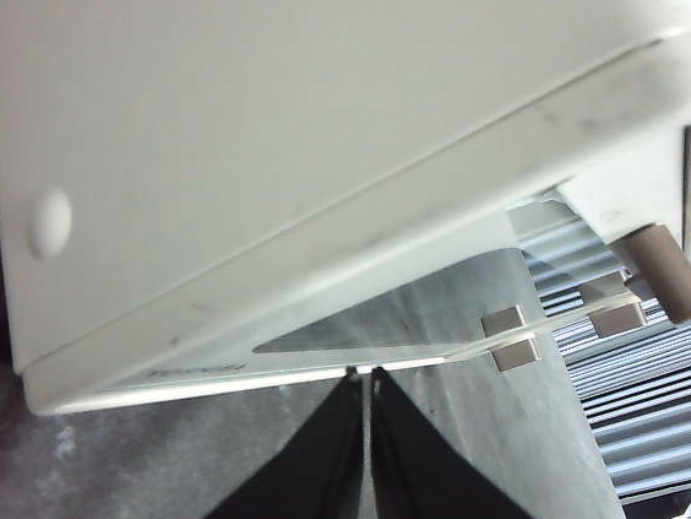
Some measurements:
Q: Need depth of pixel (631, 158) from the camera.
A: Close to 0.097 m.
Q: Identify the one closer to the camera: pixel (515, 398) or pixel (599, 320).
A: Pixel (599, 320), it seems.
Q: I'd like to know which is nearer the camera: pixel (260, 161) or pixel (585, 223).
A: Closer: pixel (260, 161)
